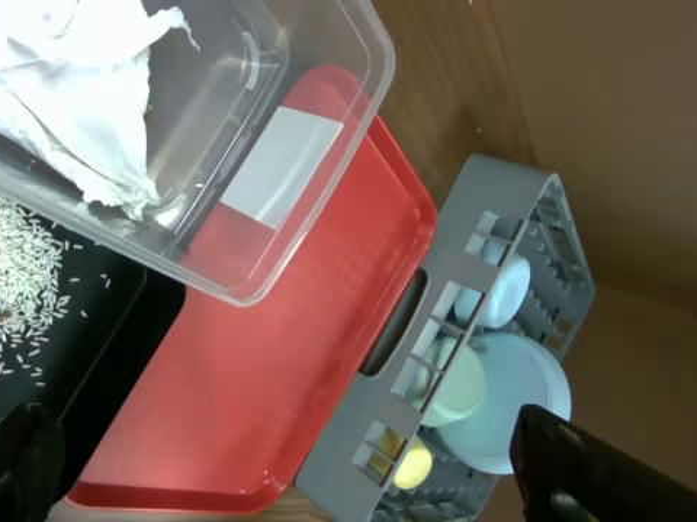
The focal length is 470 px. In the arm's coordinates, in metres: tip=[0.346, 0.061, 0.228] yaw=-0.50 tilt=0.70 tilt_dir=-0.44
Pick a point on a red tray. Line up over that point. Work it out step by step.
Red tray: pixel (230, 406)
Going straight down, the gripper lands at: (63, 234)
Offset right in the image: about 0.143 m
Offset up in the image: about -0.240 m
Image right, in the arm's axes = (cos(yaw), sin(yaw)) = (cos(-0.50), sin(-0.50)) = (0.878, -0.479)
Image up, in the arm's axes = (-sin(yaw), cos(yaw)) = (0.479, 0.878)
Move = offset right * image right + offset up * image up = 0.143 * (0.878, -0.479) + (-0.240) * (0.479, 0.878) = (0.011, -0.279) m
New position = tip + move = (0.346, 0.061) + (0.011, -0.279) = (0.357, -0.218) m
Length of the move = sqrt(0.011^2 + (-0.279)^2) = 0.279 m
Already lined up (within 0.02 m)? 0.279 >= 0.02, so no
